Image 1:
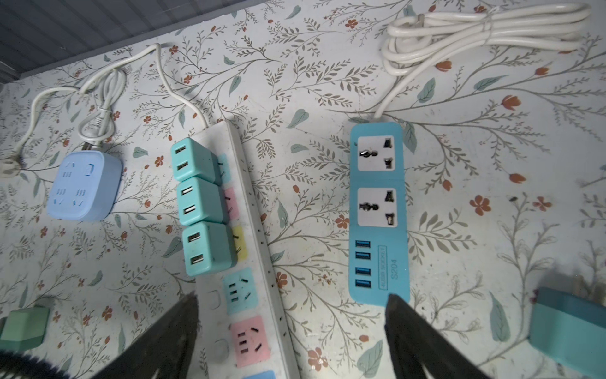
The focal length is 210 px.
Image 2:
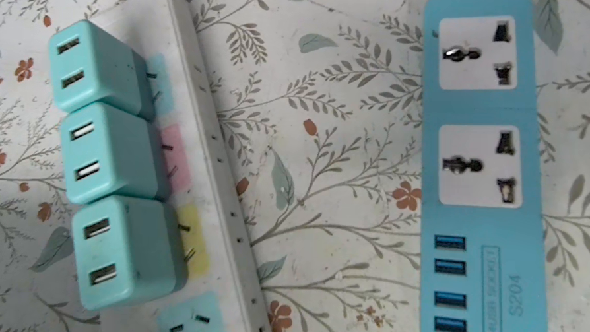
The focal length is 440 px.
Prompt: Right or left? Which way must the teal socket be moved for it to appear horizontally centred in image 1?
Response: right

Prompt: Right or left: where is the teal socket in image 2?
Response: left

